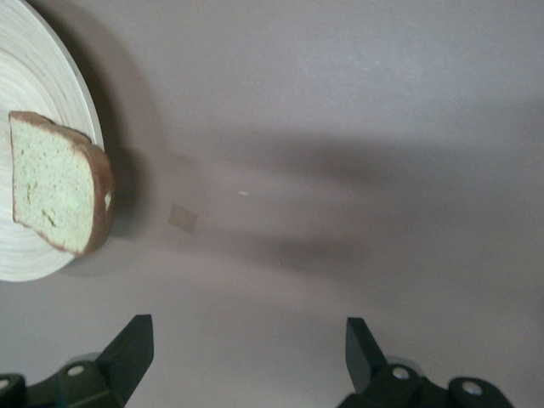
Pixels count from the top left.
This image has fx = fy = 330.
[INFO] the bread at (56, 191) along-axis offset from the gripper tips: 14 cm
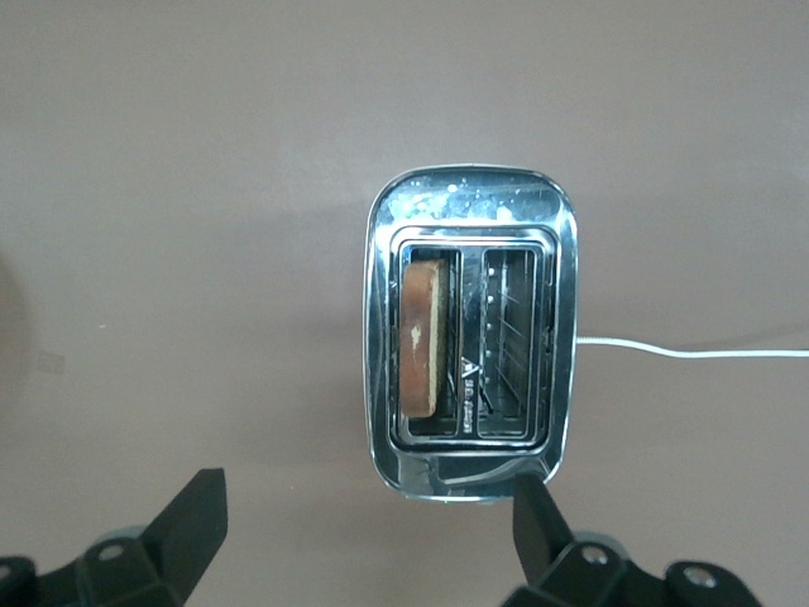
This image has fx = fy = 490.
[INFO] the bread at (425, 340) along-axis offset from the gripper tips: 14 cm
